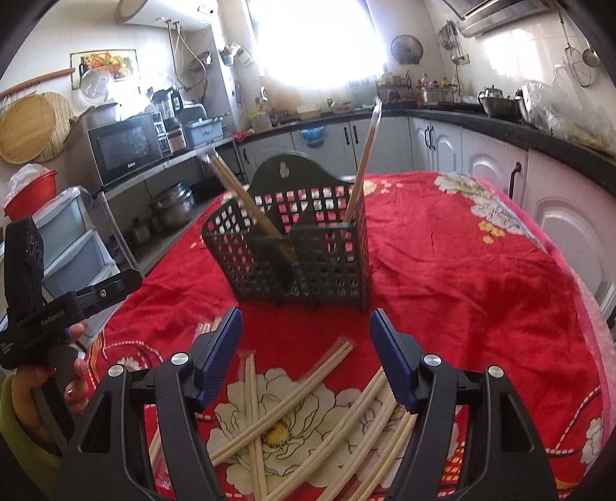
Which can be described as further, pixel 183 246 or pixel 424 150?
pixel 424 150

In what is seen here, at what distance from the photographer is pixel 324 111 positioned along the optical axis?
177.5 centimetres

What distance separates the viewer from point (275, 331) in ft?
0.831

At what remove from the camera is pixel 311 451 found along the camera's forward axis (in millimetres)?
137

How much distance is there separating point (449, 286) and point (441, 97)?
1.470 meters

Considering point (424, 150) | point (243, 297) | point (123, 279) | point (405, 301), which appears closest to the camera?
point (123, 279)

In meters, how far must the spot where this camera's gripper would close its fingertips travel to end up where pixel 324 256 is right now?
0.104

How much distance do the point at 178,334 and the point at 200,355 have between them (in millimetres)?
250

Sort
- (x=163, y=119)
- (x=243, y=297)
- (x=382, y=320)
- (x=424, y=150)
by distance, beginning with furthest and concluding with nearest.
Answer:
(x=424, y=150)
(x=163, y=119)
(x=243, y=297)
(x=382, y=320)

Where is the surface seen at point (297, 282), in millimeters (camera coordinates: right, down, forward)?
(-10, 32, 260)

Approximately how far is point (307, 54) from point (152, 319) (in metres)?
2.348

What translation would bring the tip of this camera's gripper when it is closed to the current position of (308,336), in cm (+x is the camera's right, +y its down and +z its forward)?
(0.2, 5.1, 10.9)

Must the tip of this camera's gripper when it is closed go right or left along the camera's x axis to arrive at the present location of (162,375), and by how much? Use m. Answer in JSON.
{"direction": "left", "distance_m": 0.049}

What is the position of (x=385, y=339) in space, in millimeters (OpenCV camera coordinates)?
(33, 36, 91)

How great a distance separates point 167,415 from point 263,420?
5.94 inches

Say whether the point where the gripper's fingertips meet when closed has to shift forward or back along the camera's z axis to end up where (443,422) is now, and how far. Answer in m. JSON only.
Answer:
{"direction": "back", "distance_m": 0.086}

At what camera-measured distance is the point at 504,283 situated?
196mm

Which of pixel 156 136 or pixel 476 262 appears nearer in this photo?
pixel 476 262

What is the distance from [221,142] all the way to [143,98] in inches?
28.17

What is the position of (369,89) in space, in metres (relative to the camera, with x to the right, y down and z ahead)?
(0.546, -1.420, 1.640)

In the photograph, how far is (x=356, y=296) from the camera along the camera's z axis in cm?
24.7

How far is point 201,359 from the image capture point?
0.074 meters

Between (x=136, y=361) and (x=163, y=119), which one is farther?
(x=163, y=119)

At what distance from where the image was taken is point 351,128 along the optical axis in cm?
141.7

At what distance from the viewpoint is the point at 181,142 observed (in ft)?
3.535

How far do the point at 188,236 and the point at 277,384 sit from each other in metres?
0.473

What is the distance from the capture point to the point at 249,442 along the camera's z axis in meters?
0.147
